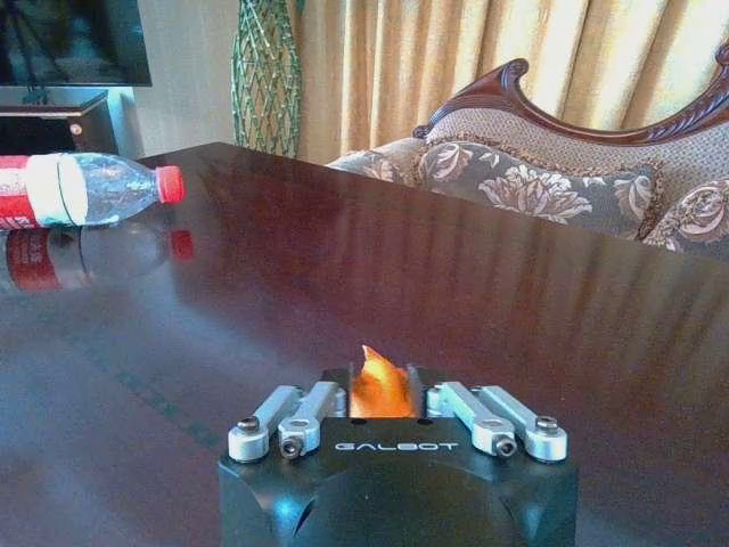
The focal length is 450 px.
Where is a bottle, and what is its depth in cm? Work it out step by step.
Location: (84, 188)
Opposite edges: (89, 152), (93, 224)
Size in the image = √((93 − 89)² + (224 − 152)²) = 72 px
True size ≈ 6.1 cm
Distance = focal length × true size / size in the image = 450 × 6.1 / 72 = 38.1 cm
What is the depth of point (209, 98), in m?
2.590
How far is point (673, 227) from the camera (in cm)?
113.6
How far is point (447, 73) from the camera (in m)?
2.119
